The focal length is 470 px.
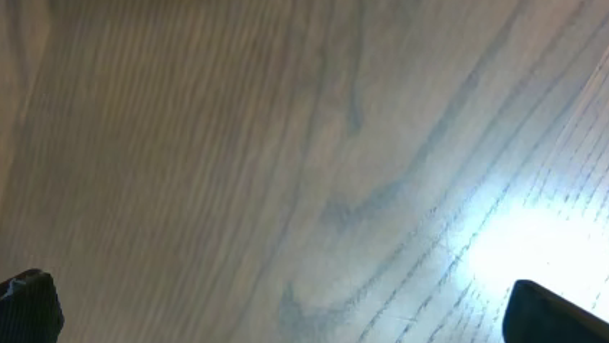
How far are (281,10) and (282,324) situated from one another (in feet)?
0.603

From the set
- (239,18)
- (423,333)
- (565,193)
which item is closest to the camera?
(239,18)

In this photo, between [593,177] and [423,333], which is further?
[423,333]

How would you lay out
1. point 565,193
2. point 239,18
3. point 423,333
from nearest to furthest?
point 239,18, point 565,193, point 423,333

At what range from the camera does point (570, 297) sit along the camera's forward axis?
0.913 ft

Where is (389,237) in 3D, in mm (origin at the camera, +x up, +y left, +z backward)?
(-37, -48, -272)

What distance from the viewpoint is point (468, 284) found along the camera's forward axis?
0.278 m

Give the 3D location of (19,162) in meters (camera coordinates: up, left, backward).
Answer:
(0.005, 0.171, -0.268)

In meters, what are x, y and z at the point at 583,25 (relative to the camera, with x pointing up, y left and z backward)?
(0.074, -0.140, -0.239)

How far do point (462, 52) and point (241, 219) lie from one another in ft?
0.497

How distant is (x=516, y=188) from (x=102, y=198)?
235 millimetres

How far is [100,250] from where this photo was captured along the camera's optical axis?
0.921 feet

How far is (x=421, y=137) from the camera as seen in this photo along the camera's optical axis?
25.6 cm

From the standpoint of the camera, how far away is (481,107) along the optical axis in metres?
0.251

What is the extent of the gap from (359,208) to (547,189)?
0.102m

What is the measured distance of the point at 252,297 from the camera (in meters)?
0.285

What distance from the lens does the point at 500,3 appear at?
0.778 feet

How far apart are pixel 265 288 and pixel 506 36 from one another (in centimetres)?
19.3

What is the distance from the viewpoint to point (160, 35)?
24.6 cm

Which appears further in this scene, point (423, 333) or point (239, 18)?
point (423, 333)

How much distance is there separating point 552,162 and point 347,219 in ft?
0.373

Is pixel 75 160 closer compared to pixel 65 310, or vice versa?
pixel 75 160

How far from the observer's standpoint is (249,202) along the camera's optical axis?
0.269m
